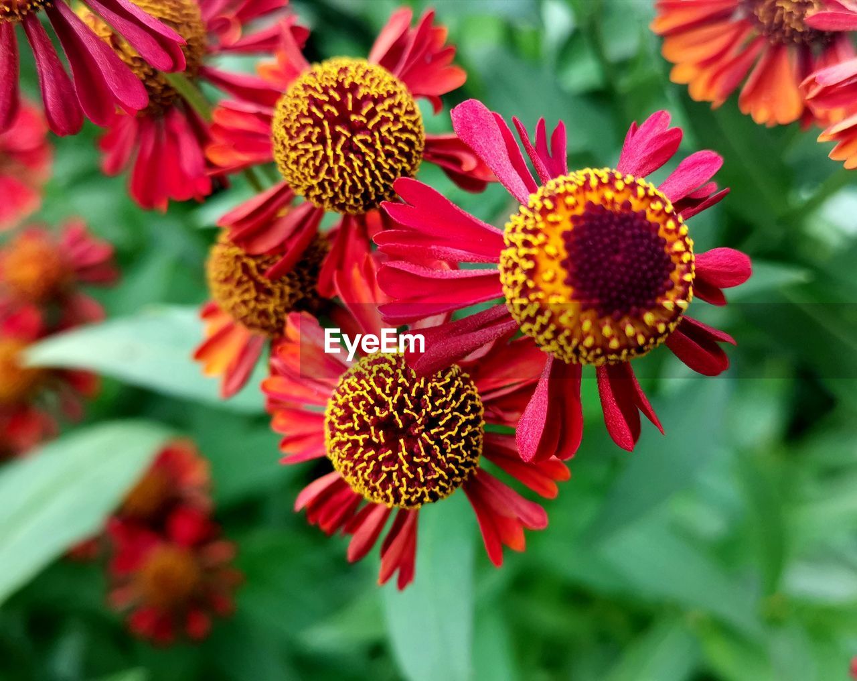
distance from camera to the flower cluster @ (167, 551)? Report lengths in cm. No need to be exact. Reply in plain English.
It's roughly 22cm from the lens.
How far is it from the orange-red flower @ (404, 434) over to the yellow pollen dome @ (597, 267)? Report lengths in cm. No need to be exact. Reply in plain English.
Somewhere around 3cm.
Say how far the magenta petal @ (53, 82) is from the green leaf @ (146, 356). Report lengths in cm. No need to be exact. Reply in plain English.
It comes to 7cm.
Do you think the orange-red flower @ (404, 434) or the green leaf @ (146, 356) is closer to the camera? Reply in plain English.
The orange-red flower is in front.
For this image, determine the depth of the yellow pollen dome @ (597, 267). Report lengths in cm. No need to be exact. Reply in plain English.
Somewhere near 10cm.
